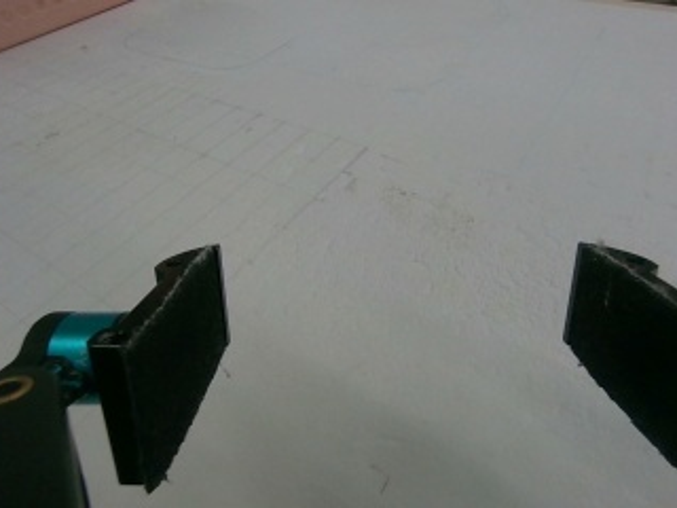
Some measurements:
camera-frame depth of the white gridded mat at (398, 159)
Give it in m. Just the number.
0.238

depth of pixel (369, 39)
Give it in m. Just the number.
0.348

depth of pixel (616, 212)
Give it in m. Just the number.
0.199

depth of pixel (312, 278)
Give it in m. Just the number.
0.188

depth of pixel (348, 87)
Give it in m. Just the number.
0.296

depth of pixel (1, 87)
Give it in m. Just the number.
0.343

